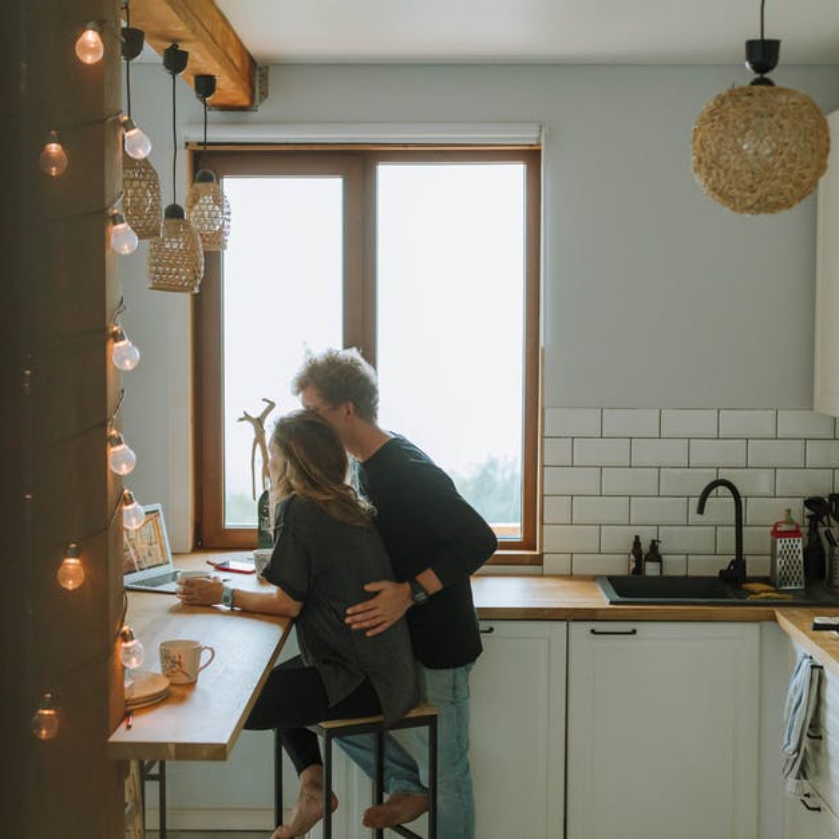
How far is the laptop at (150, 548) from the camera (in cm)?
368.2
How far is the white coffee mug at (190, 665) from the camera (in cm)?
227.9
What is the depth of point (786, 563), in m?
3.857
